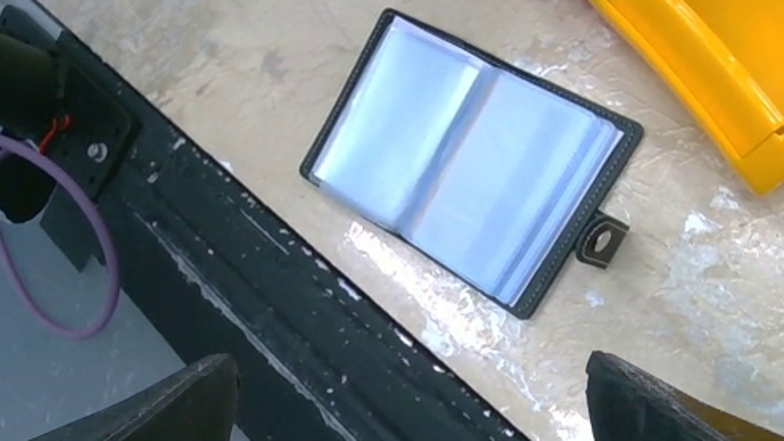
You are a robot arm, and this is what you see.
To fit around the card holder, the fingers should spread 0.10 m.
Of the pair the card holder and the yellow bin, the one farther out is the card holder.
